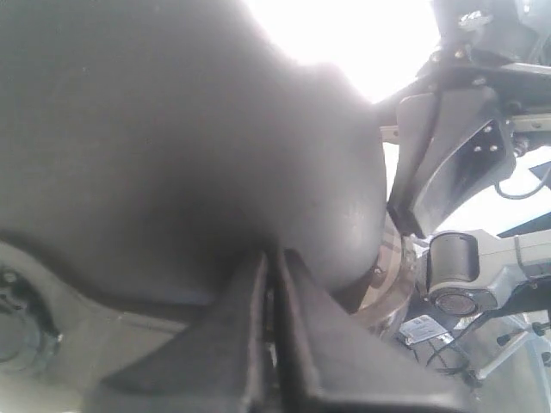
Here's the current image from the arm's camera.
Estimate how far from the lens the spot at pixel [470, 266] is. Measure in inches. About 18.6 in.
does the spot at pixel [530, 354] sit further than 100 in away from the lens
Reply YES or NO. NO.
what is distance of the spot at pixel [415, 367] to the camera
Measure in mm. It's about 63 mm away.
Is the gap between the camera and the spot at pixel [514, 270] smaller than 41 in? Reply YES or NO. YES.
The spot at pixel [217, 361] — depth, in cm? 6.2 cm.
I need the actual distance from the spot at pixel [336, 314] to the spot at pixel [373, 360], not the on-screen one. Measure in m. approx 0.018 m
